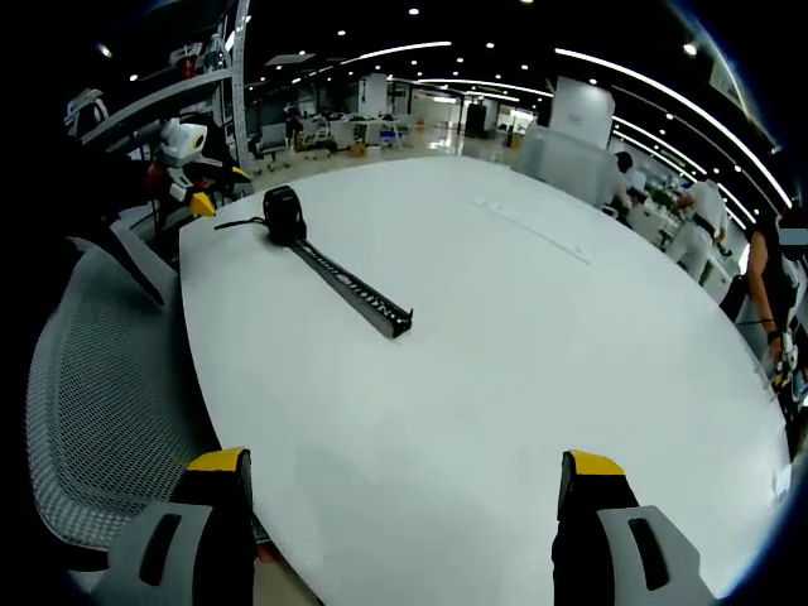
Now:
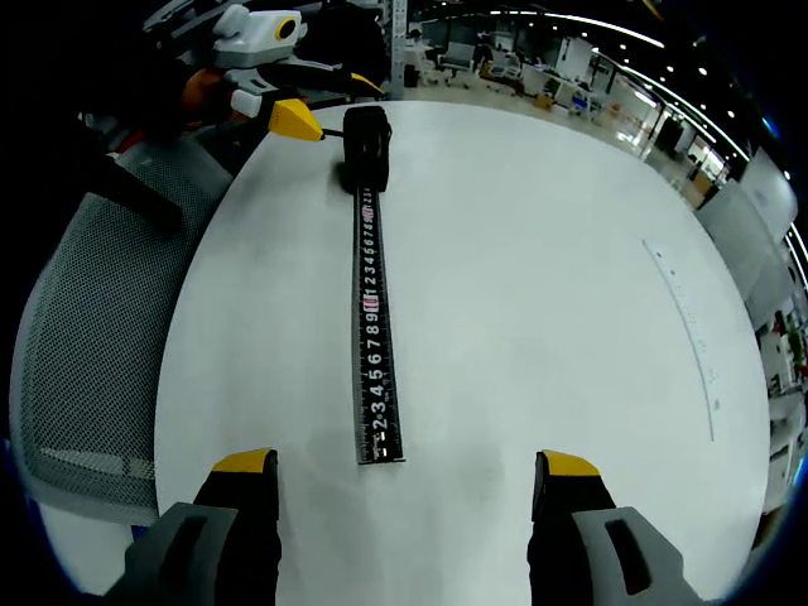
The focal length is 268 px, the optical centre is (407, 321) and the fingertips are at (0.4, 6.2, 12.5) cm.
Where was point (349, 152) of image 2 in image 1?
[274, 220]
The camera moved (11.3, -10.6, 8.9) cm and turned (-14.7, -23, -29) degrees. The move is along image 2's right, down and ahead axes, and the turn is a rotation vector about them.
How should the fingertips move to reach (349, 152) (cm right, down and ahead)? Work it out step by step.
In image 1: (274, 220)
Lens distortion: significant, but it mostly cancels in the depth
Without the rotation = (274, 220) rotated by (14.7, 23, 29) degrees = (463, 113)
Shift in x = 463 - 349 = 114 px
Pixels from centre = 463 - 407 = 56 px
Depth = (focal length × move right - pixels from centre × move ahead) / shift = (268 × 11.3 - 56 × 8.9) / 114 = (3028.4 - 498.4) / 114 = 2530 / 114 = 22.2 cm
Right of the camera ≈ -5.8 cm
Down from the camera ≈ -16.7 cm
From the fingertips = (right, down, depth) - fingertips = (-5.8, -16.7, 22.2) - (0.4, 6.2, 12.5) = (-6.2, -22.9, 9.7) cm
Between the fingers? no
